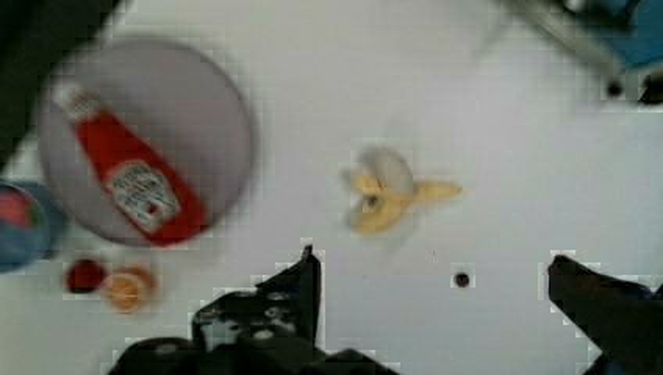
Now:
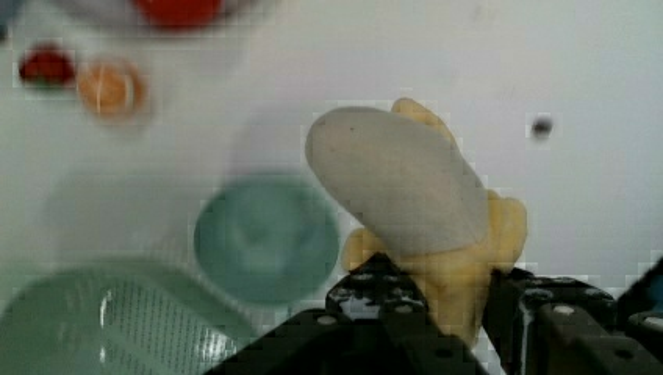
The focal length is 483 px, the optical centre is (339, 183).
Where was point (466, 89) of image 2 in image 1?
out of view
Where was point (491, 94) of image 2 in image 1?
out of view
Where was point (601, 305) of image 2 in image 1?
on the gripper
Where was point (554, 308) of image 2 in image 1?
on the gripper
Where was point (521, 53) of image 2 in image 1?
out of view
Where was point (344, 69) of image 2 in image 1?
out of view
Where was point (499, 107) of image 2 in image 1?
out of view
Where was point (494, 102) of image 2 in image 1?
out of view
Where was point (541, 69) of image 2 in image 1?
out of view
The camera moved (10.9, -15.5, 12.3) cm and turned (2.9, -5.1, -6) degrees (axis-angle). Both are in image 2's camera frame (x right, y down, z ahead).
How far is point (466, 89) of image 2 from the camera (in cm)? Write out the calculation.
Same point in image 1: out of view, so can't triangulate
Estimated depth ≈ 48.0 cm
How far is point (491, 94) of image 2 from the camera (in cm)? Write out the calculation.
Same point in image 1: out of view, so can't triangulate
Estimated depth ≈ 47.7 cm
